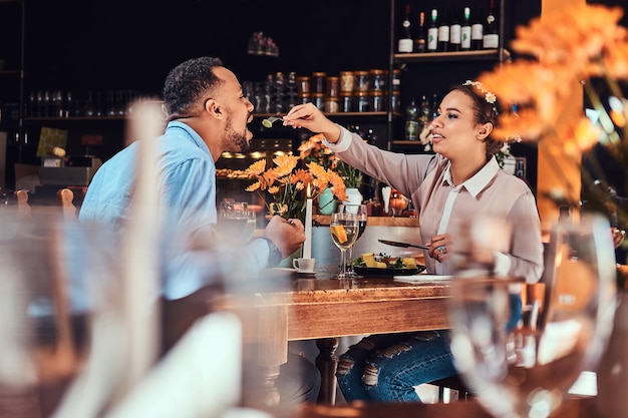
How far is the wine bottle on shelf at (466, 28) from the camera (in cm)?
557.0
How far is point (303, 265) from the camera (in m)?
2.26
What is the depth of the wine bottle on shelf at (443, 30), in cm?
564.8
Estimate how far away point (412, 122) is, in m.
5.81
